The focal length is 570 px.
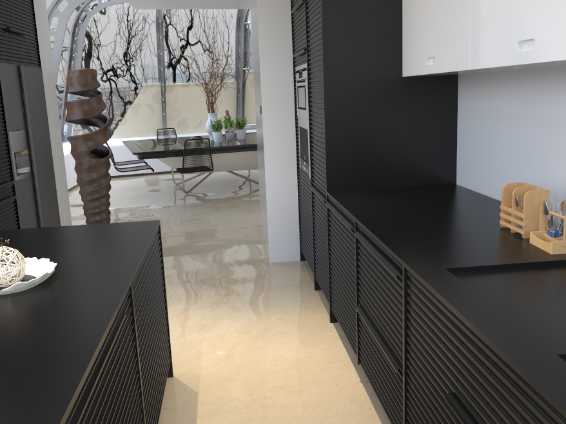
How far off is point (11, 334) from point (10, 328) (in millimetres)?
45

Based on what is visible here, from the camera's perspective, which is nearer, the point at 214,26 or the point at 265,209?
the point at 265,209

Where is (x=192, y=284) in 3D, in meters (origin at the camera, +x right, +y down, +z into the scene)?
(-0.72, 0.58, 4.53)

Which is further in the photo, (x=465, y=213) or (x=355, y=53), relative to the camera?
(x=355, y=53)

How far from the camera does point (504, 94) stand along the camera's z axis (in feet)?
9.52

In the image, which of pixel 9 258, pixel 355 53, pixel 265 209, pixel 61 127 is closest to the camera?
pixel 9 258

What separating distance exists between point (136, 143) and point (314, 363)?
6.91m

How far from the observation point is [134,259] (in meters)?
2.20

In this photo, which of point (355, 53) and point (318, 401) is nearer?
point (318, 401)

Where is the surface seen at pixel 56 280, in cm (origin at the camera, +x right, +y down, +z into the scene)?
(-79, 24, 198)

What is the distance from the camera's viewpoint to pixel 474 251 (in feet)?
6.94

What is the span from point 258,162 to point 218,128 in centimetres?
289

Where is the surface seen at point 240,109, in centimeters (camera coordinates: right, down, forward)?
(-86, -209, 1157)

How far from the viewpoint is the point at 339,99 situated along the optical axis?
340cm

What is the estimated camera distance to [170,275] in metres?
4.78

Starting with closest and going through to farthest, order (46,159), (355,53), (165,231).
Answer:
(355,53) < (46,159) < (165,231)

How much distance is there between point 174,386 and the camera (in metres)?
2.94

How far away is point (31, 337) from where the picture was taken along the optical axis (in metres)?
1.50

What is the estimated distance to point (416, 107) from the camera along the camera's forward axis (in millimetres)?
3455

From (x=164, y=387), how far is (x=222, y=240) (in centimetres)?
320

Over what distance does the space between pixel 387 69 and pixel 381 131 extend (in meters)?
0.36

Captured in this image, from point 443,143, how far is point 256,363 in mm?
1729

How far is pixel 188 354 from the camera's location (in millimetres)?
3310
